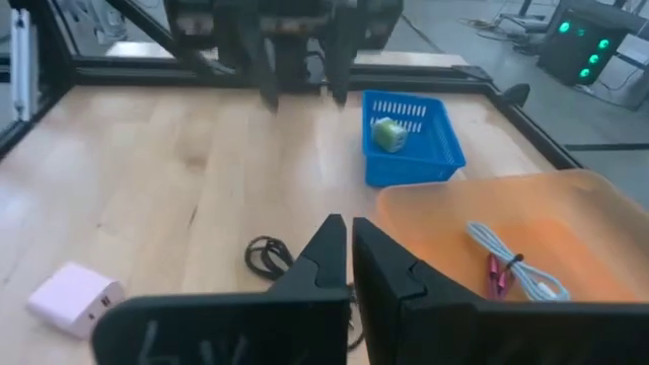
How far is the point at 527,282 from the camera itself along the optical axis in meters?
0.297

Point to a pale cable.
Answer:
(493, 242)

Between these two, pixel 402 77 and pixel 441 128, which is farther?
pixel 402 77

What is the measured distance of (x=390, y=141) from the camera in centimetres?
43.2

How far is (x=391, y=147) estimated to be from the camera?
0.436 m

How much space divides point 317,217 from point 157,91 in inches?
14.09

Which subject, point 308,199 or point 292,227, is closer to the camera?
point 292,227

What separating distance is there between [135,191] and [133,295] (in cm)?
13.0

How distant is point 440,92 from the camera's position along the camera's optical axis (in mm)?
609

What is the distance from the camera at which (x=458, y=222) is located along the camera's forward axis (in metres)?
0.350

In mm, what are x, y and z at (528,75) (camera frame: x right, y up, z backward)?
(1907, 975, -3032)

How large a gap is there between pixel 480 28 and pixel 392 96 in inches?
161.18

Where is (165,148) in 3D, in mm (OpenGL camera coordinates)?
(-201, 41, -419)

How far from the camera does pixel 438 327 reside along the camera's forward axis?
4.7 centimetres

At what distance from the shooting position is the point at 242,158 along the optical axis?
417mm

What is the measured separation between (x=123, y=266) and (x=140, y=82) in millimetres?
351

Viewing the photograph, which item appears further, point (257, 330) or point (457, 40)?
point (457, 40)

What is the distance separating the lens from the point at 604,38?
104.20 inches
